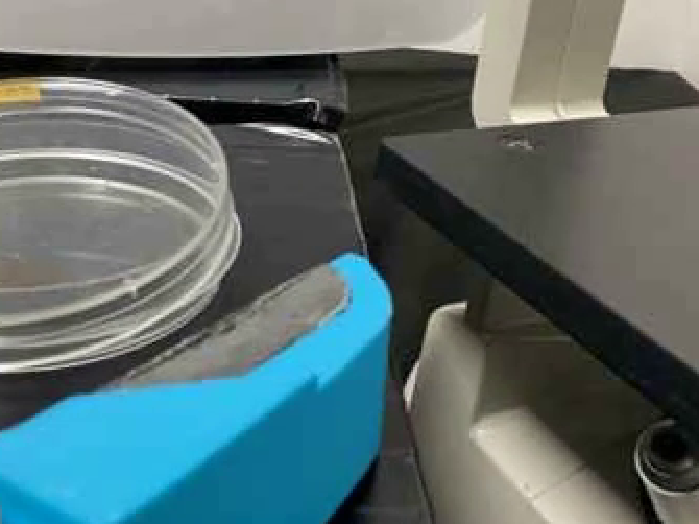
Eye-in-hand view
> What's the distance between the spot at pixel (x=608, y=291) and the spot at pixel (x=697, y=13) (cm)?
90.9
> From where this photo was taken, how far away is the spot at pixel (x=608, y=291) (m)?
0.190
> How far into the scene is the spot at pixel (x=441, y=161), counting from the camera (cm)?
24.2
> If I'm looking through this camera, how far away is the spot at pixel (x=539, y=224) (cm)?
21.5
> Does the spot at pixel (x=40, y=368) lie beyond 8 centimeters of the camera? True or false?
True.
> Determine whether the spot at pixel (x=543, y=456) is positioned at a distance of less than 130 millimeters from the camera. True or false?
False.
